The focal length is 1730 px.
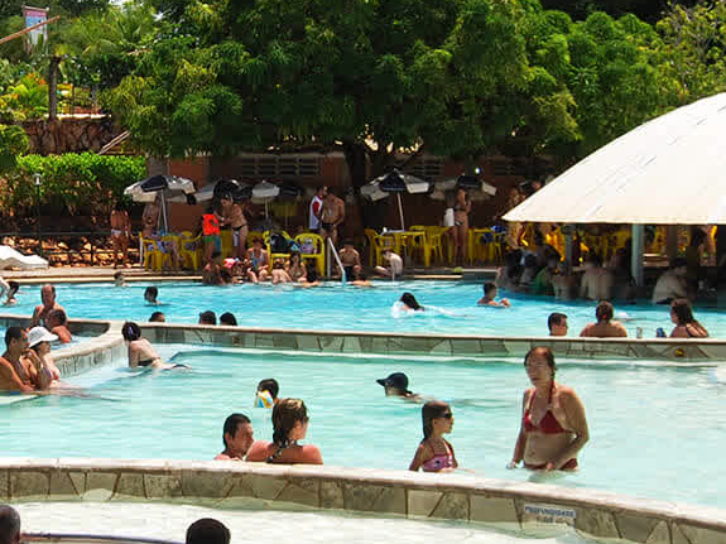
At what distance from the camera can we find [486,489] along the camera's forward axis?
31.6 feet

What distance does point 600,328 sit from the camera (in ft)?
64.6

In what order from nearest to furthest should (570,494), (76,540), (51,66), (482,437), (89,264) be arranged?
(76,540)
(570,494)
(482,437)
(89,264)
(51,66)

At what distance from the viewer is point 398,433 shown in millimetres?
15742

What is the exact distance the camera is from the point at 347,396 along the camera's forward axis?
17560 millimetres

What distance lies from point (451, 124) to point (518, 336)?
15.0m

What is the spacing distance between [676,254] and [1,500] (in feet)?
84.0

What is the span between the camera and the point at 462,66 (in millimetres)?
34421

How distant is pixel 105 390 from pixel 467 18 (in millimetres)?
18862

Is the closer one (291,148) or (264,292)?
(264,292)

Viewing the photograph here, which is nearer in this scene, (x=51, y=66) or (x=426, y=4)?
(x=426, y=4)

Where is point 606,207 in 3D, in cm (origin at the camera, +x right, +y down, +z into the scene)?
(357, -97, 2714)

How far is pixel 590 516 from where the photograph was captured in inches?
369

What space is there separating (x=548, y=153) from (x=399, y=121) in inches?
270

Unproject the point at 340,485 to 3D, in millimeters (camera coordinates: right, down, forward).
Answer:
(-137, 1197, 9878)

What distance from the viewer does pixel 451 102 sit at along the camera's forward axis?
115ft

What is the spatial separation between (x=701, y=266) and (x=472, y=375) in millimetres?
12139

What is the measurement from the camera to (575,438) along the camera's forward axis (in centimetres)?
1143

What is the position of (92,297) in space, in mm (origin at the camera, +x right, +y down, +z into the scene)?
(-4350, 416, 27847)

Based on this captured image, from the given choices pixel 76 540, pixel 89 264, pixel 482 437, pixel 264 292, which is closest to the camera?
pixel 76 540

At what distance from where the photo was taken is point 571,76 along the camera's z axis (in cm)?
3869

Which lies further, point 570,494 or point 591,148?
point 591,148

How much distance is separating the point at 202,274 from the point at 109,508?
22.4m
